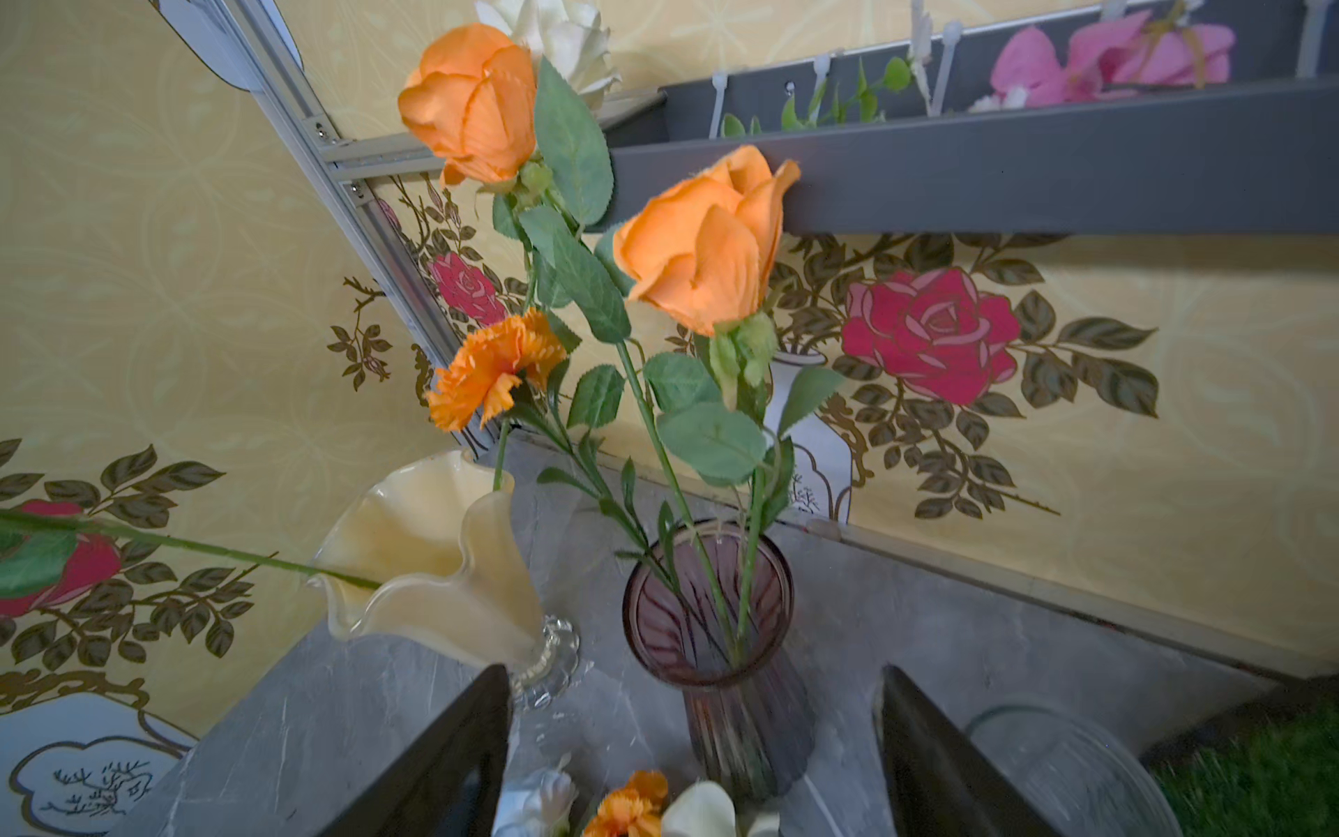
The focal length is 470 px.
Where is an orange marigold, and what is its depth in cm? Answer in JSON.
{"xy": [513, 347], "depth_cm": 22.4}
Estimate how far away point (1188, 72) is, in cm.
14.7
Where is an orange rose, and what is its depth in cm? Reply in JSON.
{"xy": [694, 251], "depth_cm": 16.3}
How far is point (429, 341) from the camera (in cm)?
69.8
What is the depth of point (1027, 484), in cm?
39.8
